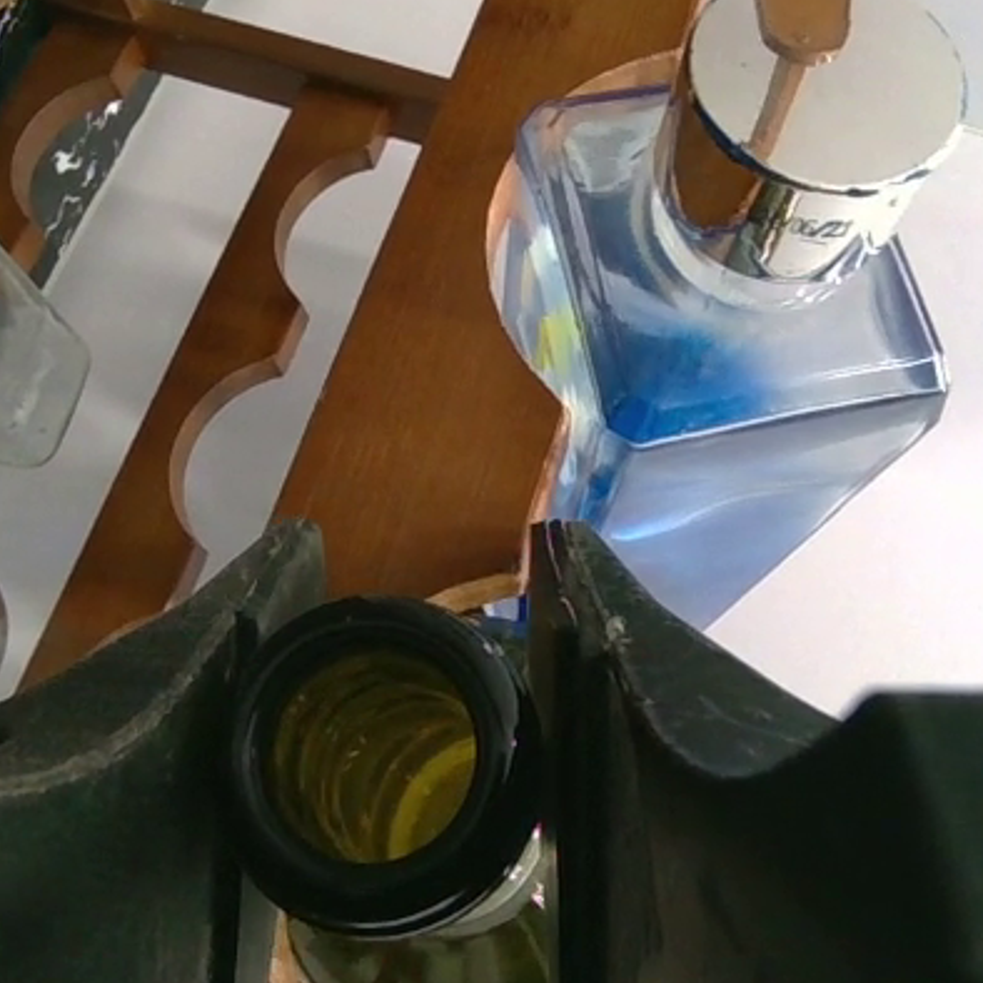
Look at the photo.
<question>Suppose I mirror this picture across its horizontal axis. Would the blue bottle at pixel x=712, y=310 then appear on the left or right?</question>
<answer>Right</answer>
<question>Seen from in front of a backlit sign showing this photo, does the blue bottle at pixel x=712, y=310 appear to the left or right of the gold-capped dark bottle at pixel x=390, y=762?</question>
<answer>Right</answer>
